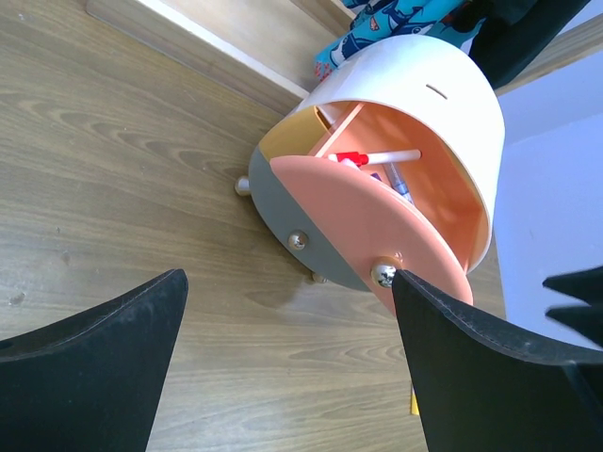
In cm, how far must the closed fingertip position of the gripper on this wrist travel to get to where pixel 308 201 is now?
12.1

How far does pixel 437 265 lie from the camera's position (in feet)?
0.816

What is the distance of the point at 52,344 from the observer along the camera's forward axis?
0.076 meters

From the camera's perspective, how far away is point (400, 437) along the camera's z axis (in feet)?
1.803

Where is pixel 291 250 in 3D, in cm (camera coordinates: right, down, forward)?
(-1.5, 2.5, 45.6)

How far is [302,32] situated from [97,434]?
0.629 m

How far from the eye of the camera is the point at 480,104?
0.339 meters

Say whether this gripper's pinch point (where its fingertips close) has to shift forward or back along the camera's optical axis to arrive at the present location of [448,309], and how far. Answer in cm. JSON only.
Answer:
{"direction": "back", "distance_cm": 5.0}

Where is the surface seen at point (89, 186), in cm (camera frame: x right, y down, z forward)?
(-19.9, -4.0, 33.8)

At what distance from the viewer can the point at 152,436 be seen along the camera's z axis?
329mm

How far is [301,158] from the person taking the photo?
0.248 metres

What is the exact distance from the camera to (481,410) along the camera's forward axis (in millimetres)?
77

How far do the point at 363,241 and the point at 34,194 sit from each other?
27.7 cm

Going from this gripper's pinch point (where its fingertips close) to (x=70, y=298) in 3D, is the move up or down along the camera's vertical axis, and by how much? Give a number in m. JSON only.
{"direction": "down", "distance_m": 0.038}

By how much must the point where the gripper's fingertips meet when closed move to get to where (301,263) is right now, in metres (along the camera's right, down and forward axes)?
(0.002, 0.025, 0.342)

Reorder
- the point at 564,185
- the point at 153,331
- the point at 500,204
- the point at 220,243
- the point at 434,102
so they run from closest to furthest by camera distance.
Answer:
the point at 153,331
the point at 434,102
the point at 220,243
the point at 564,185
the point at 500,204

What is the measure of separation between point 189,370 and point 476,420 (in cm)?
33.6

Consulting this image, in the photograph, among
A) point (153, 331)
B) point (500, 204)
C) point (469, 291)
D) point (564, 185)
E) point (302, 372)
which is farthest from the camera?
point (500, 204)

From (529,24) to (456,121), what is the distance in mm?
174

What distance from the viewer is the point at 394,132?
0.361m

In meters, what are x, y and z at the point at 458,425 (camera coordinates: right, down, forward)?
(0.038, 0.047, 0.089)

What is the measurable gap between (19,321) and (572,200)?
42.00 inches

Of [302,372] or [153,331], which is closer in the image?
[153,331]

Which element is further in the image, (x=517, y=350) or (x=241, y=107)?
(x=241, y=107)

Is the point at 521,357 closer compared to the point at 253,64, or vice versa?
the point at 521,357

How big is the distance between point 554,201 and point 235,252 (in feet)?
2.821

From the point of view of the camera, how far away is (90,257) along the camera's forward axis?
12.88 inches
